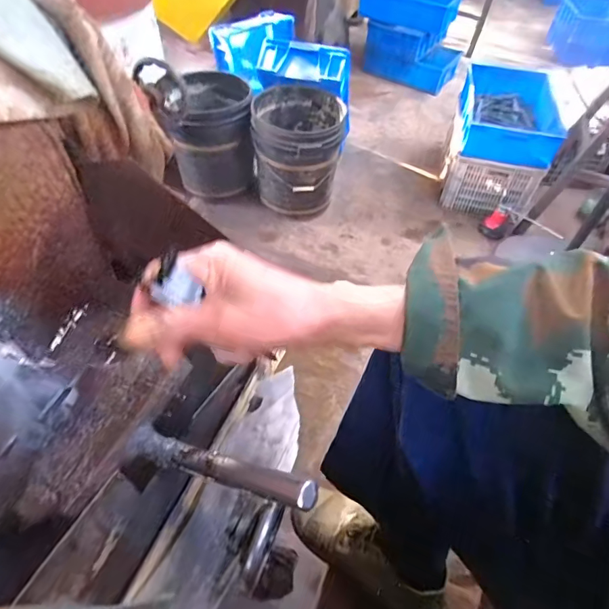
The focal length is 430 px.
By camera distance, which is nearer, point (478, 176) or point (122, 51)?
point (122, 51)

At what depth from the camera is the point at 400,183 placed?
2.181 meters

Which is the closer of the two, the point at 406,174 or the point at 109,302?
the point at 109,302

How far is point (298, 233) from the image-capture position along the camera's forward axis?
5.955 ft

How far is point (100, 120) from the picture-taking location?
0.578 m

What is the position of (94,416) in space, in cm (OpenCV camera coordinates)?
(-18.1, 9.6, 38.5)

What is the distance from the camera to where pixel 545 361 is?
282 mm

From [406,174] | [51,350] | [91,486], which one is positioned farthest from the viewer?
[406,174]

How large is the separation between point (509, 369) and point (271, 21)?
218.7 cm

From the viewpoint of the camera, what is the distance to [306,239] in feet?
5.901

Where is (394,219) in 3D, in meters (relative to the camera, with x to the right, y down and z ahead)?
(0.395, -0.375, 1.865)

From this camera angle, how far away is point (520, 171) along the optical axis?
172.5 centimetres

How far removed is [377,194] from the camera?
2.153 meters

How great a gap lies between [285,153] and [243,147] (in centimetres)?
28.6

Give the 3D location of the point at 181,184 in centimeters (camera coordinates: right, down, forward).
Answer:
(-50.6, -49.6, 175.7)

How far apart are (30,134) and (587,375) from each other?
0.550m

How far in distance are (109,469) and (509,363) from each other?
0.315 metres

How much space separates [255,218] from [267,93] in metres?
0.514

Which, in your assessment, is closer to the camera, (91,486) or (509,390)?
(509,390)

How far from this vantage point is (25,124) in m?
0.443

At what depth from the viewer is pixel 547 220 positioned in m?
2.231

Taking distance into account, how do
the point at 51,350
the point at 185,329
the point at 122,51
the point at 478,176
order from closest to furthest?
the point at 185,329
the point at 51,350
the point at 122,51
the point at 478,176

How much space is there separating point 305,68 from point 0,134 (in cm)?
152.9
